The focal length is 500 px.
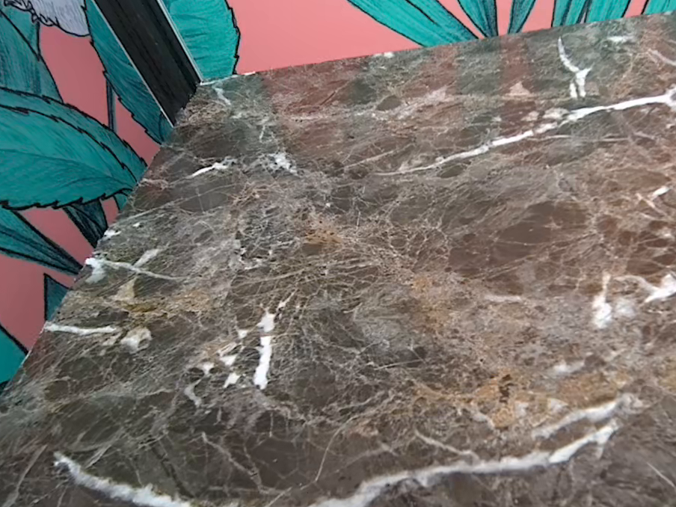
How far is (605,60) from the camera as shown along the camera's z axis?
0.301 m

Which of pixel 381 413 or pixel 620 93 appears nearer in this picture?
pixel 381 413

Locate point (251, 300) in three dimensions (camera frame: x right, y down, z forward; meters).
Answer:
(-0.039, 0.022, 0.263)

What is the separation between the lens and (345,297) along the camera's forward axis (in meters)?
0.243

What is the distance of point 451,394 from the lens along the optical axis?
0.190 metres

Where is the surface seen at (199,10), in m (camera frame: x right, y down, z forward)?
(-0.103, -0.180, 0.449)

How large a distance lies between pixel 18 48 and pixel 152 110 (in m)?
0.119

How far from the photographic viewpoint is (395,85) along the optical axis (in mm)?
357

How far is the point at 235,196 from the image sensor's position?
1.070 feet

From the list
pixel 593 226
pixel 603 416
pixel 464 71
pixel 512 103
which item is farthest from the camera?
pixel 464 71

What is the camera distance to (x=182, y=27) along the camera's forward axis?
1.515 feet

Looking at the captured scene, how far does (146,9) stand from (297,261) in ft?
0.923

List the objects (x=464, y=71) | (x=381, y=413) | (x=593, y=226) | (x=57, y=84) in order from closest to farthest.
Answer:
1. (x=381, y=413)
2. (x=593, y=226)
3. (x=464, y=71)
4. (x=57, y=84)

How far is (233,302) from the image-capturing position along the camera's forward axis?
0.872 ft

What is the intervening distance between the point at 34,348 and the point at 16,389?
0.073ft

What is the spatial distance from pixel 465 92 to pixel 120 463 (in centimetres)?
26.7

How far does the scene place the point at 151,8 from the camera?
1.471ft

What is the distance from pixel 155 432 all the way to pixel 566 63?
0.991 ft

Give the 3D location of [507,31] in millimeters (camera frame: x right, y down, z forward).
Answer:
(137, -166, 393)

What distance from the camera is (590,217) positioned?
224 mm

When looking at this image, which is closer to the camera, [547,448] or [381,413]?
[547,448]
